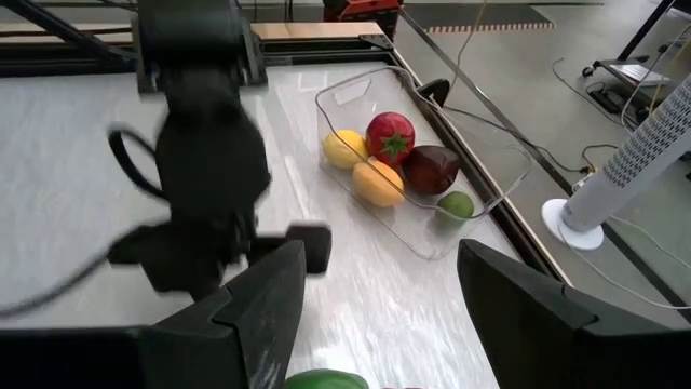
> Is the dark red apple located at (433, 162) within a radius of 60 cm around the gripper fingertips? Write 1 for yes and 0 for no.
1
